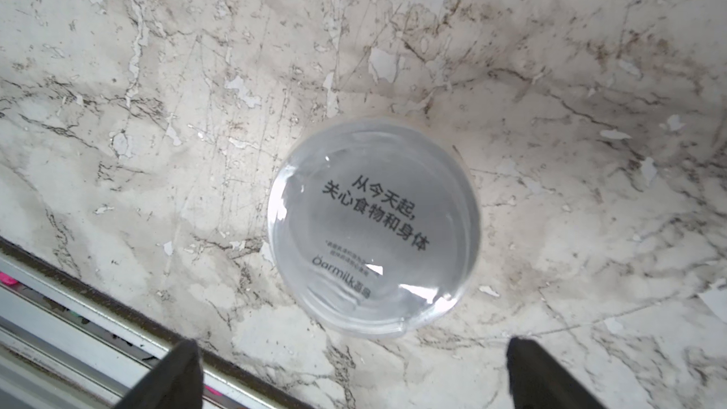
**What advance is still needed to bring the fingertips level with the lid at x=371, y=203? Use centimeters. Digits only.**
4.1

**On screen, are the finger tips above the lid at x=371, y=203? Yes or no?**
No

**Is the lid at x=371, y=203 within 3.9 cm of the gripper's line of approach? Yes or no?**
Yes

